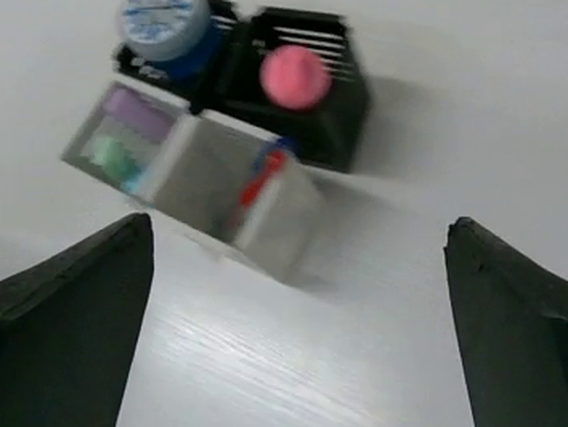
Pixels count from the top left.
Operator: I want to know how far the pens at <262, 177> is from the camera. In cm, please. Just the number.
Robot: 43.4
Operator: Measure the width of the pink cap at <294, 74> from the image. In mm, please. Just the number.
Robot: 44
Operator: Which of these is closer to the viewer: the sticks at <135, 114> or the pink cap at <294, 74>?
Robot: pink cap
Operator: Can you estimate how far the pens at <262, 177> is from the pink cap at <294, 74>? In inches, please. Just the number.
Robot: 2.9
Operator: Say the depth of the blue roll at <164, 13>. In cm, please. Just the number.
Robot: 44.9
